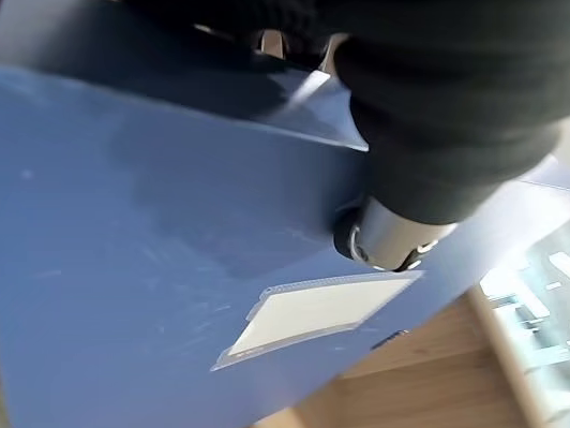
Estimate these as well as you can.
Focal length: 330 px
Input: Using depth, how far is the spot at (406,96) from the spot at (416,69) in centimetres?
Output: 0.5 cm
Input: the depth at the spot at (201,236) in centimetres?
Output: 10.2 cm
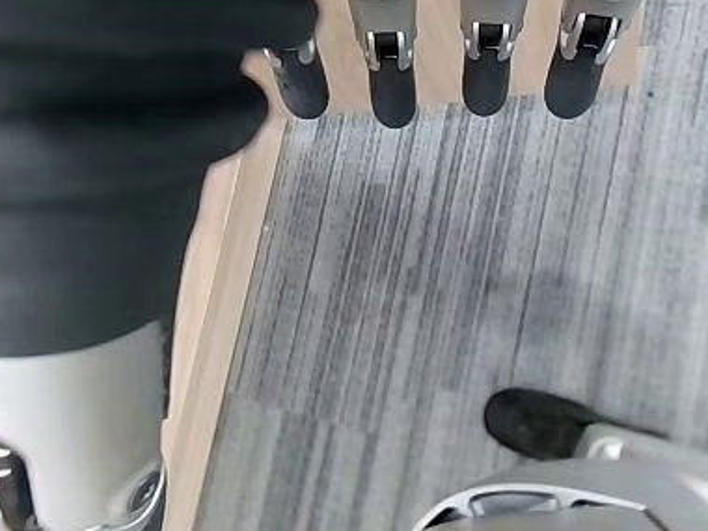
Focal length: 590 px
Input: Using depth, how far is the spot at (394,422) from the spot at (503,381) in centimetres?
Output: 13.5 cm
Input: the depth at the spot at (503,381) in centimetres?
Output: 63.7 cm
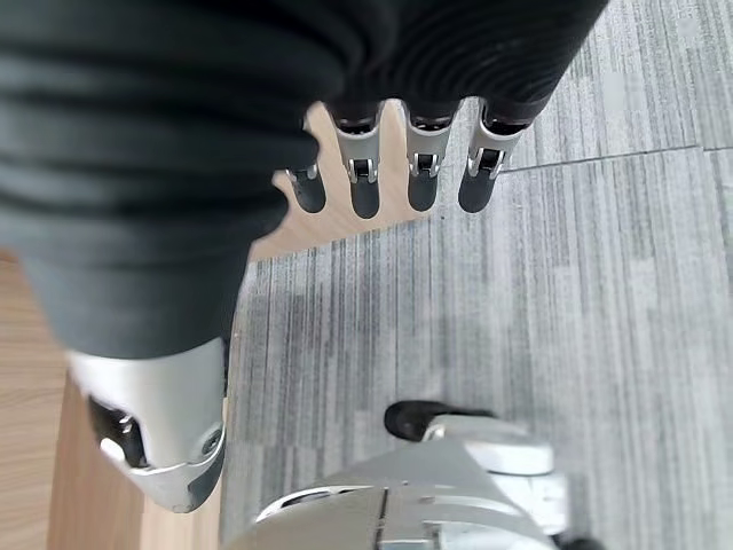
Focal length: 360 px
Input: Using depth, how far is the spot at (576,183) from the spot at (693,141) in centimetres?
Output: 18.1 cm
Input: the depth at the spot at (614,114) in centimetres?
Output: 60.6 cm
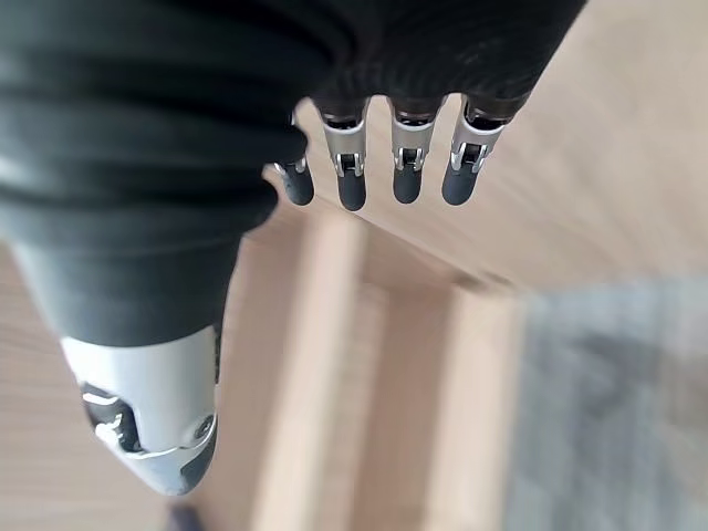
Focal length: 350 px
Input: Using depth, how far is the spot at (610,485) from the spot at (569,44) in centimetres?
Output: 65.3 cm
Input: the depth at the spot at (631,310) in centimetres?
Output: 59.2 cm
